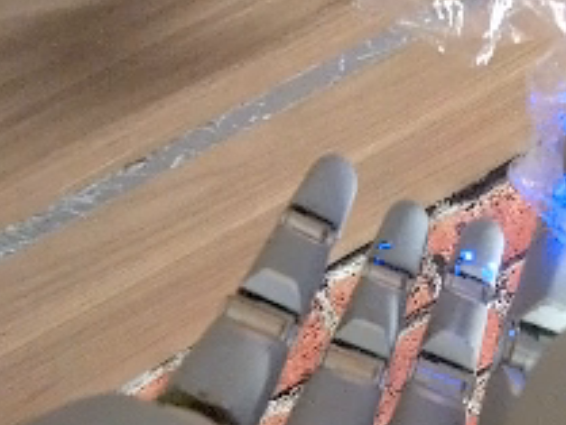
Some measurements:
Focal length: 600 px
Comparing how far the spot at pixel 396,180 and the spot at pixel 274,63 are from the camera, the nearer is the spot at pixel 274,63.
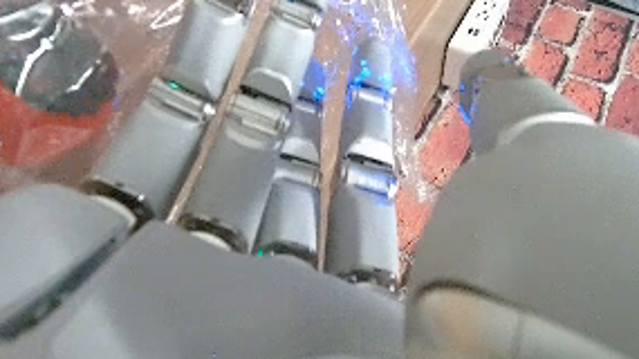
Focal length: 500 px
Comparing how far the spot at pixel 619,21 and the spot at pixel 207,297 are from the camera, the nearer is the spot at pixel 207,297.
